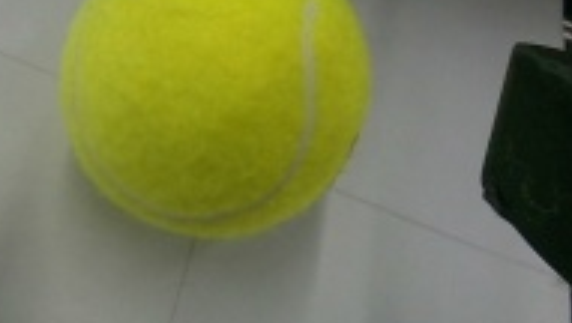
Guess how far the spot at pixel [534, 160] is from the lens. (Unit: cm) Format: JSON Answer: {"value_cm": 9.5}
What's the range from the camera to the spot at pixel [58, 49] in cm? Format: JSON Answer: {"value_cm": 17.0}
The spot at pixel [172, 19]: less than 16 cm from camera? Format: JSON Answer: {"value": true}
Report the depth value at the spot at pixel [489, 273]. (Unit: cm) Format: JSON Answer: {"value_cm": 19.7}
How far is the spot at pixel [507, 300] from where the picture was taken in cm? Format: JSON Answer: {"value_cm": 19.5}
